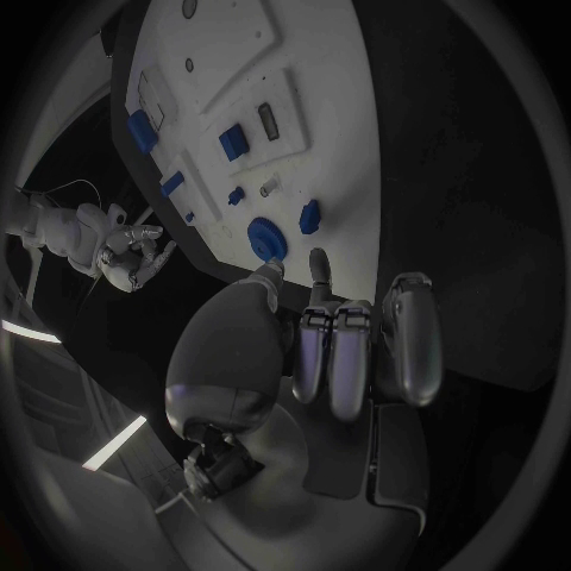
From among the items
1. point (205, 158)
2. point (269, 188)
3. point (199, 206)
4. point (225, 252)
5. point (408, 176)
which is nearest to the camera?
point (408, 176)

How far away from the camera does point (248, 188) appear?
180mm

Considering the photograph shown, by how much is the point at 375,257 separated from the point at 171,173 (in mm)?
323

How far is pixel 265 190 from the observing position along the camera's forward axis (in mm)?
149

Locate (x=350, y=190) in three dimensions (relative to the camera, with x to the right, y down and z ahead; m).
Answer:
(0.052, -0.063, 0.119)

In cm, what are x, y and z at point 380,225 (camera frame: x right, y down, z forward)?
(8.0, -4.2, 12.3)

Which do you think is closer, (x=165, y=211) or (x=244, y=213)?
(x=244, y=213)

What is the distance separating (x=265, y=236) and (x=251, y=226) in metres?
0.025

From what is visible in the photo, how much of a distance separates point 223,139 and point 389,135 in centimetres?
13.3

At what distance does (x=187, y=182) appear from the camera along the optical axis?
209 mm

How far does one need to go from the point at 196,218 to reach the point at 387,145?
314 mm

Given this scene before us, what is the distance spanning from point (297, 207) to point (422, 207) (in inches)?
4.64

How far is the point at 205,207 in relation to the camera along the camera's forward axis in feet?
0.768

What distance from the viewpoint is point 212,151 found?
151mm

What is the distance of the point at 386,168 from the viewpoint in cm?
9.5

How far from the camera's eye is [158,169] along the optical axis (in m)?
0.269

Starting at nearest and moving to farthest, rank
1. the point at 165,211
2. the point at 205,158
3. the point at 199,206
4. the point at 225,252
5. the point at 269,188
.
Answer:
the point at 269,188 < the point at 205,158 < the point at 199,206 < the point at 225,252 < the point at 165,211

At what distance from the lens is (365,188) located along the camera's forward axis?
10.9 cm

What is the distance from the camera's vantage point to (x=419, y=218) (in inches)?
4.00

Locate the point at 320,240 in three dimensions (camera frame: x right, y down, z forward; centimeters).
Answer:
(3.7, -4.1, 17.6)

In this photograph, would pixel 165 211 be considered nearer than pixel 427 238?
No

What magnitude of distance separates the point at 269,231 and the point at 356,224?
0.344 ft

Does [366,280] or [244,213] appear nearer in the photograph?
[366,280]
